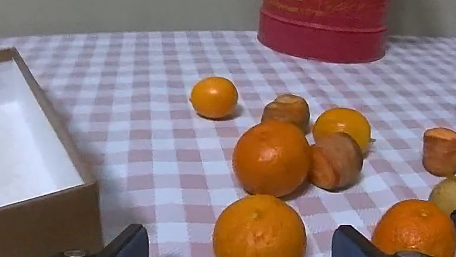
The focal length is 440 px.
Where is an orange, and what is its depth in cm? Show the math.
Location: (259, 231)
Edges: (212, 241), (307, 241)
Size in the image = 307 - 212 = 95 px
Physical size ≈ 3.8 cm
Distance from the camera = focal length · physical size / size in the image = 440 · 3.8 / 95 = 17.6 cm
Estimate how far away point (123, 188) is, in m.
0.236
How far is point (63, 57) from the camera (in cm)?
42.4
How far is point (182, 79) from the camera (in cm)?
38.8
